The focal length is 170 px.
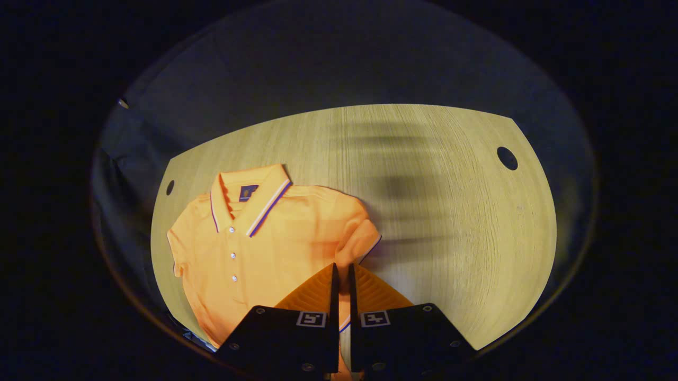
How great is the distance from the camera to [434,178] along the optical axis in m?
0.20

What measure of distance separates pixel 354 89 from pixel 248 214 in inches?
10.78

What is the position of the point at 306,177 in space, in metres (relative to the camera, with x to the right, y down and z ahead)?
(-0.046, -0.028, 0.231)

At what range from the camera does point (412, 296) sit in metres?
0.15

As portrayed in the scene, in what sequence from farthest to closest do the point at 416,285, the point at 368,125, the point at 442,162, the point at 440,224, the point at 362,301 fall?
the point at 368,125 → the point at 442,162 → the point at 440,224 → the point at 416,285 → the point at 362,301

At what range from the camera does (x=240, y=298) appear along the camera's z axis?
0.18m

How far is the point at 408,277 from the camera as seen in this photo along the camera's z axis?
162 millimetres

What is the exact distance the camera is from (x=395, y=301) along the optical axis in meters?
0.08

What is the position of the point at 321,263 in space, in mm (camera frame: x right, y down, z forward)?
(-22, 92, 189)

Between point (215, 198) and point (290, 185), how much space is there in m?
0.15

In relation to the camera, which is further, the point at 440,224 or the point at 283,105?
the point at 283,105

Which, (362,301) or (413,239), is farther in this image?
(413,239)

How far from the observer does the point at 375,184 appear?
21.2 cm

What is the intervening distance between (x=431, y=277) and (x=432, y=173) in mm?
150

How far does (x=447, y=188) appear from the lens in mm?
192

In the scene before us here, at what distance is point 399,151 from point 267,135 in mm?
234

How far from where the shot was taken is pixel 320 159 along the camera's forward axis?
0.24 meters
